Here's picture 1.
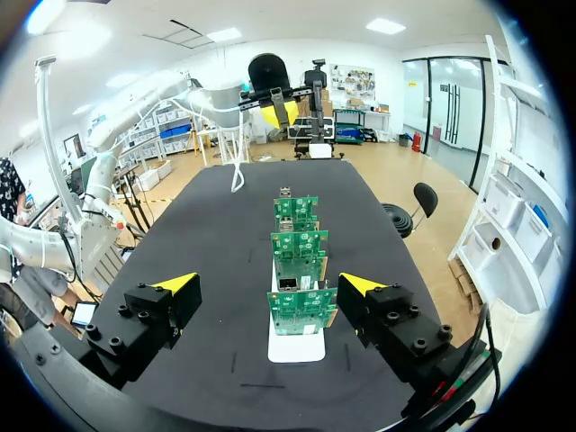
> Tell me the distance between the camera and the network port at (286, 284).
Approximately 0.15 m.
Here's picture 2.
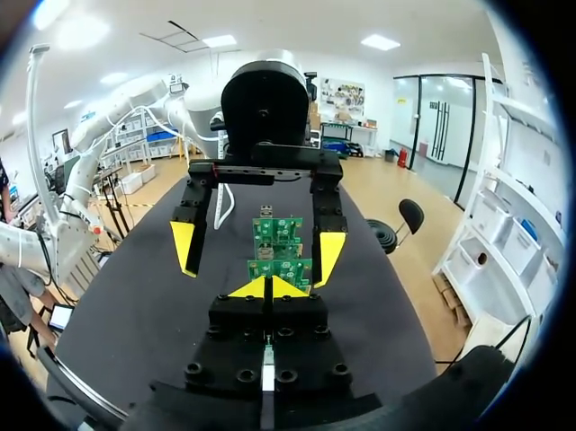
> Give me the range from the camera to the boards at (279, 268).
Roughly 0.19 m.
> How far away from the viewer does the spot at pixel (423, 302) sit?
Roughly 0.95 m from the viewpoint.
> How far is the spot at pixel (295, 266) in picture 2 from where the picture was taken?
I'd say 0.19 m.
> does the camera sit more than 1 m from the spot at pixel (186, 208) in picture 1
No.
